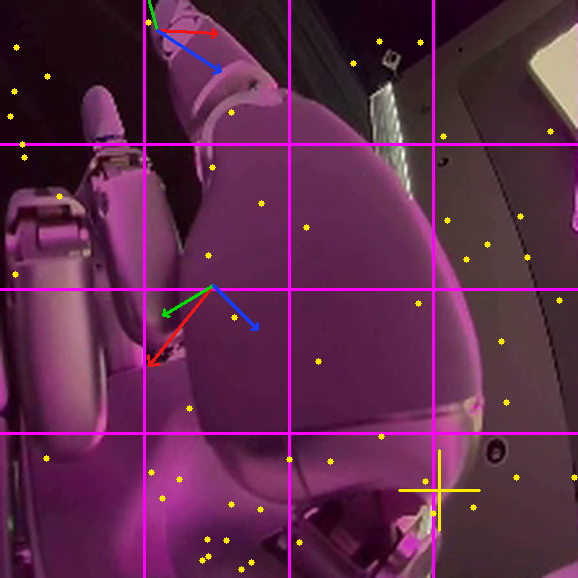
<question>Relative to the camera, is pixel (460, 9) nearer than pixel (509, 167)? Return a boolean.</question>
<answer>False</answer>
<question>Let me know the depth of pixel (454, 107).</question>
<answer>2.12 meters.</answer>
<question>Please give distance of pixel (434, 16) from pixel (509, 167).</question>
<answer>1.34 meters.</answer>
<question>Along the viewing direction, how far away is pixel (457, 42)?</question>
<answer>2.37 meters.</answer>
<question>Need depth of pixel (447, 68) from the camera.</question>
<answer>2.33 meters.</answer>
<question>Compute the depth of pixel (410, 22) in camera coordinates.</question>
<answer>2.38 meters.</answer>
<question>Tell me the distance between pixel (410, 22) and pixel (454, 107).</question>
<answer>0.77 meters.</answer>
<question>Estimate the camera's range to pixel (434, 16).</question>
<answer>2.34 meters.</answer>
